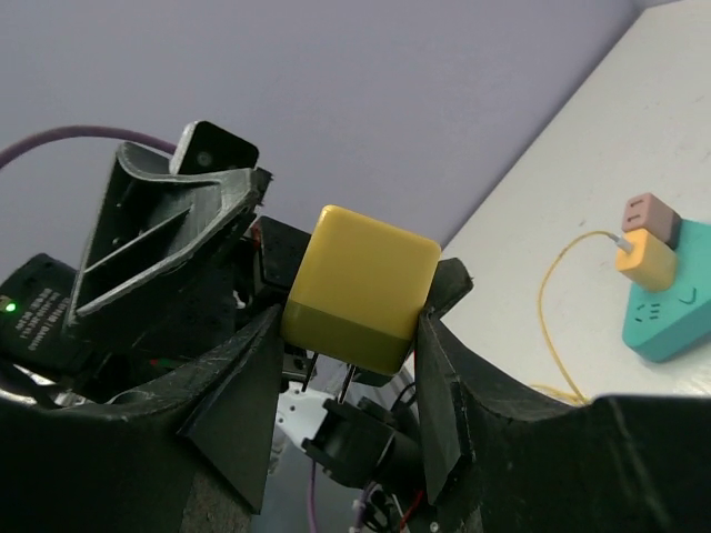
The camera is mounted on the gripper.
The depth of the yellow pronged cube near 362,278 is 12.9 cm.
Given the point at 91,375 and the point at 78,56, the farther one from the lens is the point at 78,56.
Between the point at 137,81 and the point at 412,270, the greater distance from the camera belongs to the point at 137,81.
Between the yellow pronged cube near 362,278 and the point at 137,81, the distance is 59.9 cm.
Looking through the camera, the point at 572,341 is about 47.3 cm away.
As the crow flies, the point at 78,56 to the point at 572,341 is 69.7 cm.
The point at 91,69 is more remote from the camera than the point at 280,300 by 33.9 cm.
